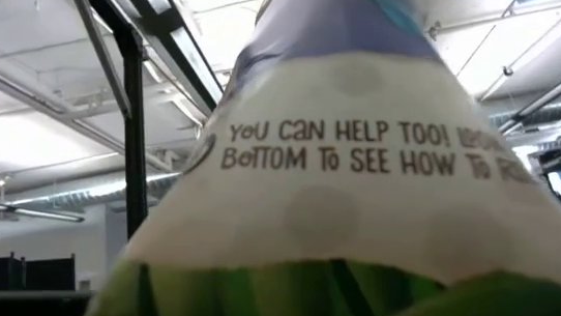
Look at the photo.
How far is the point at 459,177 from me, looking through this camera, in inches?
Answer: 2 inches.
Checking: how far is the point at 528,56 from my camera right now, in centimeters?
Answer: 267 centimeters.
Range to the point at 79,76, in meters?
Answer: 2.56 meters.
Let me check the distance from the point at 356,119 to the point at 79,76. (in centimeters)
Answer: 299 centimeters.
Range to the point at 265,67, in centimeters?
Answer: 8 centimeters.
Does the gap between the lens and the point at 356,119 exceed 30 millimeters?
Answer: Yes.
